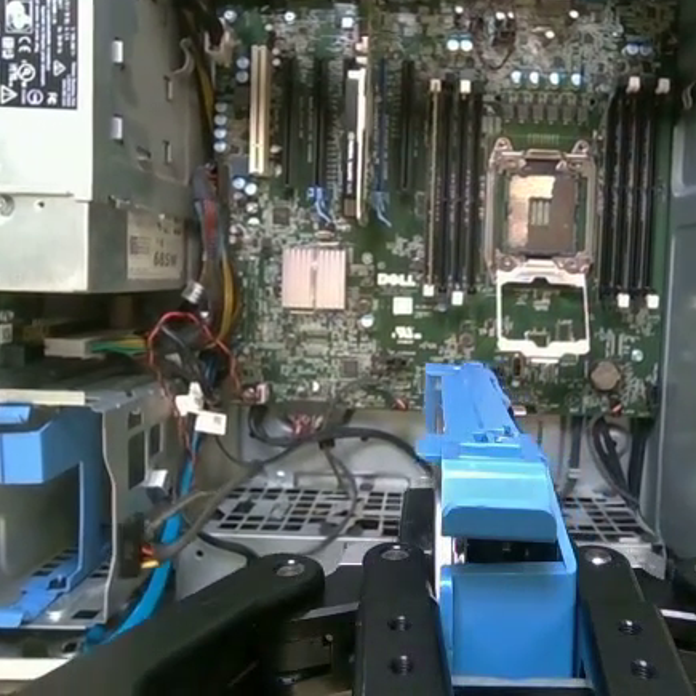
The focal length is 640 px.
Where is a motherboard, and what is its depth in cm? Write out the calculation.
Location: (445, 168)
Edges: (229, 190), (665, 203)
Span in pixels = sqrt((665 - 229)**2 + (203 - 190)**2) = 436 px
Real span ~ 31.0 cm
Distance = focal length * real span / span in pixels = 640 * 31.0 / 436 = 45.5 cm
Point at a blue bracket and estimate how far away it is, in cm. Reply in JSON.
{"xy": [44, 448], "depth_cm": 32.2}
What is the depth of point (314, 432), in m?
0.457
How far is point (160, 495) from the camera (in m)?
0.380
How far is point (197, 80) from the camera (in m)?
0.426
